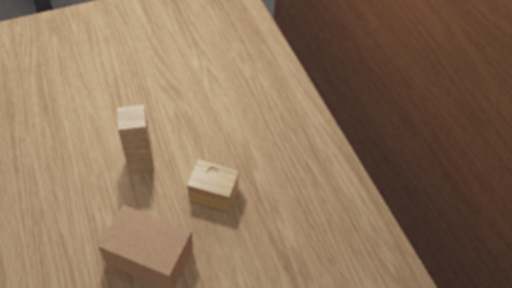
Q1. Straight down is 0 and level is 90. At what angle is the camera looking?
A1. approximately 35°

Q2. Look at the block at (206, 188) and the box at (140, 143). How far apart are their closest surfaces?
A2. approximately 7.8 centimeters

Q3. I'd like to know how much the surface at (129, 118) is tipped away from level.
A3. approximately 0°

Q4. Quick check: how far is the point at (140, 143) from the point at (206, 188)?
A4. approximately 13.2 centimeters

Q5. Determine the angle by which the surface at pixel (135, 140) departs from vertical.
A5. approximately 0°

